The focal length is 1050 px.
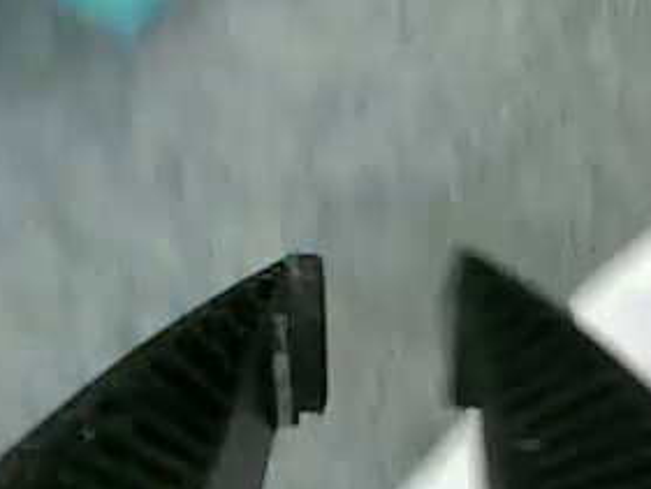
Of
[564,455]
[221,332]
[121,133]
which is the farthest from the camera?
[121,133]

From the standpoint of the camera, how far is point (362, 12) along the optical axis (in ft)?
0.627

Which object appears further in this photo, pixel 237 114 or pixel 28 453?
pixel 237 114

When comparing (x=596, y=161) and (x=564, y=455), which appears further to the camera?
(x=596, y=161)

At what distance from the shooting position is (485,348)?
11.5 centimetres

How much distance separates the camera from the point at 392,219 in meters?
0.191

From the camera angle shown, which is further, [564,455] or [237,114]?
[237,114]

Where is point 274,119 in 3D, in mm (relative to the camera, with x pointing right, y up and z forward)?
(-9, 22, 187)

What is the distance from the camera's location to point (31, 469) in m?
0.097

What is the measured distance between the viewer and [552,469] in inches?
3.77

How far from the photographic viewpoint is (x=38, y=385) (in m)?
0.177

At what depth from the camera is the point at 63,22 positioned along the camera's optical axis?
178 mm

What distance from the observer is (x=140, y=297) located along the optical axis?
18.1cm

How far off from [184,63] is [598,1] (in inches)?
3.28

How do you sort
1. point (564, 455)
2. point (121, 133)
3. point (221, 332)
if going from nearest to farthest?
point (564, 455), point (221, 332), point (121, 133)

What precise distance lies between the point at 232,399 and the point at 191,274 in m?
0.077

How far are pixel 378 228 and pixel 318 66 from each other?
31mm

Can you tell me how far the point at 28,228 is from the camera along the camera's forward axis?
0.580 feet

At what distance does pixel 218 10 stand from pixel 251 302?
0.078 metres

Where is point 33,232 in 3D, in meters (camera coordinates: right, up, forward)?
(-0.048, 0.002, 0.177)

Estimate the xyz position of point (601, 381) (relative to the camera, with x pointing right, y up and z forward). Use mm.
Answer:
(28, -14, 107)
